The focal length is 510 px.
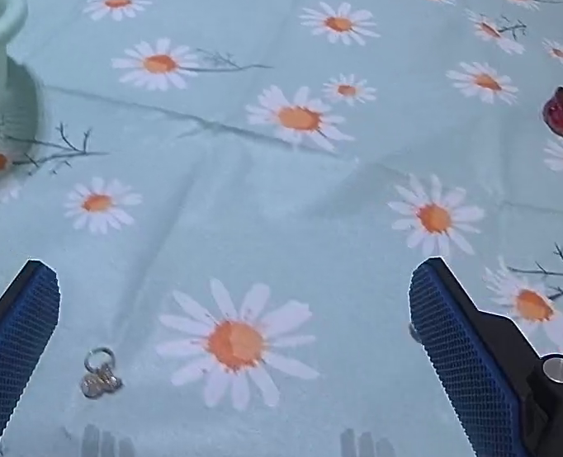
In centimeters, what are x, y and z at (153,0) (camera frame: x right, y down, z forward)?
(-10.4, -18.4, 37.4)

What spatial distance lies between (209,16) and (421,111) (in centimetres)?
18.1

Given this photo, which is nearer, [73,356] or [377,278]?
[73,356]

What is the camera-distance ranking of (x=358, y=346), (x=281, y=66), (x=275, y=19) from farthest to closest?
(x=275, y=19) → (x=281, y=66) → (x=358, y=346)

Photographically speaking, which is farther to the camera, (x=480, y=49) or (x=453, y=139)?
(x=480, y=49)

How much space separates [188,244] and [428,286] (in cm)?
14.8

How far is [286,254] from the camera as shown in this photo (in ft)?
0.789

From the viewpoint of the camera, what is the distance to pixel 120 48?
0.328 metres

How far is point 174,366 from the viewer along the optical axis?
0.198 m

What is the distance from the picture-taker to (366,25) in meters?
0.386

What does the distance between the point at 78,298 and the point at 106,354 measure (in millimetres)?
30

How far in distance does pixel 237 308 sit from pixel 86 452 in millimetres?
89

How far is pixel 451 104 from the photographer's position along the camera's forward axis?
32.9cm

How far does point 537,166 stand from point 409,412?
18.8 cm

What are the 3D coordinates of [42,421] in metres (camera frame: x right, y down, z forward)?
(-0.090, 0.080, 0.174)

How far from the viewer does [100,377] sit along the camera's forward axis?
190 mm

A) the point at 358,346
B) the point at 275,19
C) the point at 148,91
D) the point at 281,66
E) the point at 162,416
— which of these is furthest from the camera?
the point at 275,19

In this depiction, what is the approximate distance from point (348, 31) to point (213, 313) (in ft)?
0.864

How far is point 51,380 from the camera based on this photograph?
0.606ft

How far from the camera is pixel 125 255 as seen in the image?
227mm

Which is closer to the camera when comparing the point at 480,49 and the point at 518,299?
the point at 518,299

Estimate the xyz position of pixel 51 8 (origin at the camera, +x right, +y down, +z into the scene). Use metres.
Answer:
(-0.189, -0.176, 0.358)

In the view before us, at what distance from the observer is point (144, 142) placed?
275 mm
